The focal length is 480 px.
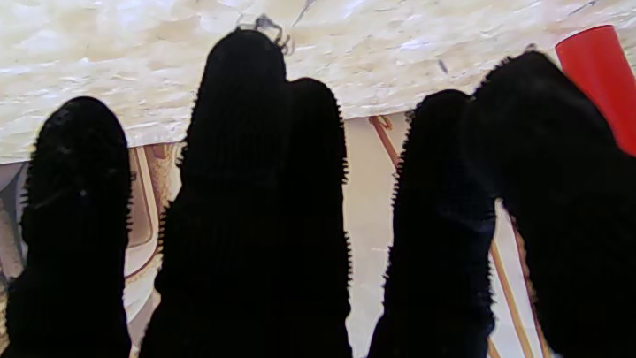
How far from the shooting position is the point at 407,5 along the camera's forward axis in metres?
0.28

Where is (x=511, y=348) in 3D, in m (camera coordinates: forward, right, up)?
(0.533, 0.204, -0.177)

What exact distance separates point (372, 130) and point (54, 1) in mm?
403

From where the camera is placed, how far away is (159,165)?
1.435 ft

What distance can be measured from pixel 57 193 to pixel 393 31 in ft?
0.84

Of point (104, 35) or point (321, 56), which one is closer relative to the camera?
point (104, 35)

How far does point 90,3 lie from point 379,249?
1.257 feet

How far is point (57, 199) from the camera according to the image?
3.74 inches

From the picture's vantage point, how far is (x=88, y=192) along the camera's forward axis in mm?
95

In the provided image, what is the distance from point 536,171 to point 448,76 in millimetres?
403

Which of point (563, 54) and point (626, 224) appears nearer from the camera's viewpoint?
point (626, 224)

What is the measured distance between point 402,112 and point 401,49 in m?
0.22

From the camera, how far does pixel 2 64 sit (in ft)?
0.75

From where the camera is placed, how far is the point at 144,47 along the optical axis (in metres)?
0.25

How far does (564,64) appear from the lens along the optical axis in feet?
1.40

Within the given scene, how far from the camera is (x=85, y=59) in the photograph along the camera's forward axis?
0.25m

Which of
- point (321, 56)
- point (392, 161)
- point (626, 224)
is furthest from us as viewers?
point (392, 161)

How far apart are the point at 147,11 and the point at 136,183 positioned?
0.778 feet

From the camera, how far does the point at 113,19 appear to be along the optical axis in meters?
0.21

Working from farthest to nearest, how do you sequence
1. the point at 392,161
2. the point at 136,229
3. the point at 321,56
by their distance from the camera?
the point at 392,161 → the point at 136,229 → the point at 321,56

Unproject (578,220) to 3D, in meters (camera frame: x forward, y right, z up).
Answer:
(0.064, 0.034, -0.005)

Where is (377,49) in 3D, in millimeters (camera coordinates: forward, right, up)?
(335, 41, 91)

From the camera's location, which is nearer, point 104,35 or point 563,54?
point 104,35
